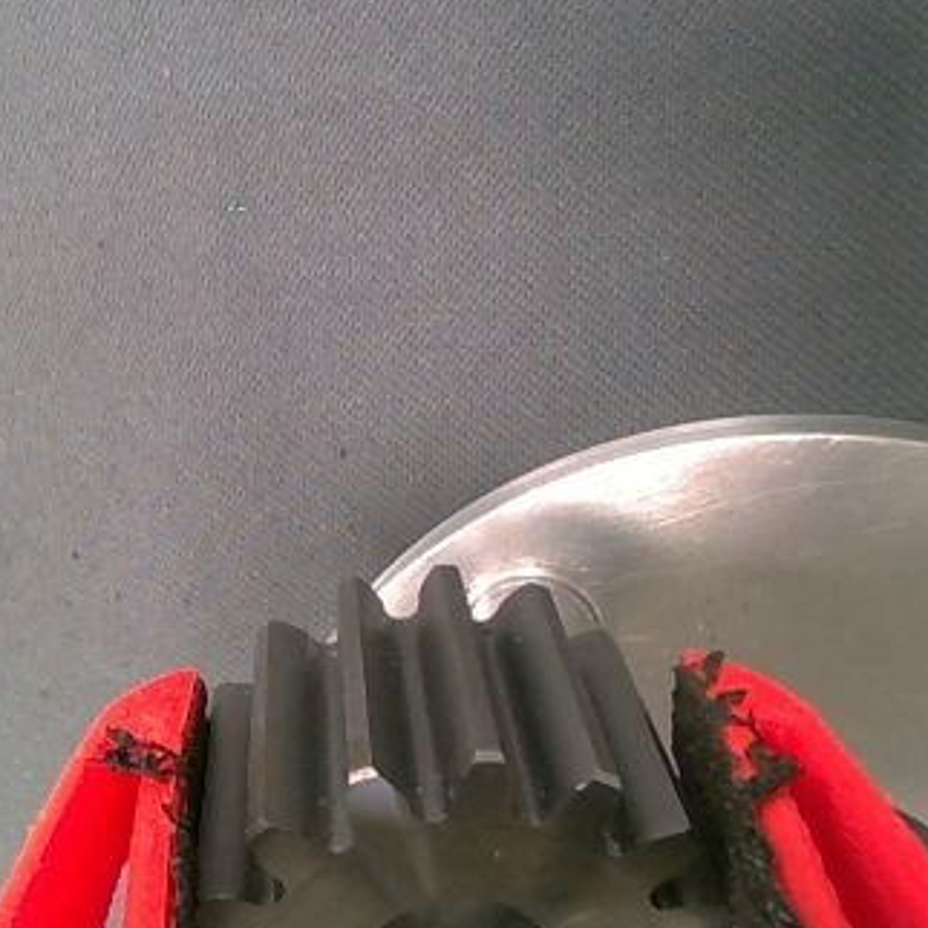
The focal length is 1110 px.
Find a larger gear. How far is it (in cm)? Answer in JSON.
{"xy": [456, 863], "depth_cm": 7.9}
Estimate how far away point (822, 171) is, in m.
0.121
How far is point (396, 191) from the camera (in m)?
0.129
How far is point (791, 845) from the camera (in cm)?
7.2
